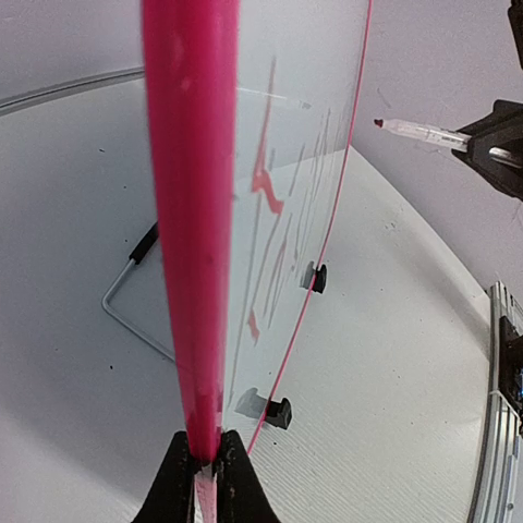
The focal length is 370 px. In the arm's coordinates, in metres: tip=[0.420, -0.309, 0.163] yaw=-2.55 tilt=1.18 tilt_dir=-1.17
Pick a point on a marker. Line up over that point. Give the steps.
Marker: pixel (454, 141)
Going straight down, the gripper lands at: (108, 477)
Offset right in the image ≈ 0.121 m
Offset up in the image ≈ 0.141 m
Image right, in the arm's axes = (cos(yaw), sin(yaw)) = (cos(-2.55), sin(-2.55)) = (-0.830, -0.558)
Image up, in the arm's axes = (-sin(yaw), cos(yaw)) = (0.558, -0.830)
Move = offset right × image right + offset up × image up = 0.121 × (-0.830, -0.558) + 0.141 × (0.558, -0.830) = (-0.022, -0.185) m
New position = tip + move = (0.420, -0.309) + (-0.022, -0.185) = (0.398, -0.494) m
Length of the move = √((-0.022)² + (-0.185)²) = 0.186 m
Lined up already (within 0.02 m)? 0.186 ≥ 0.02, so no
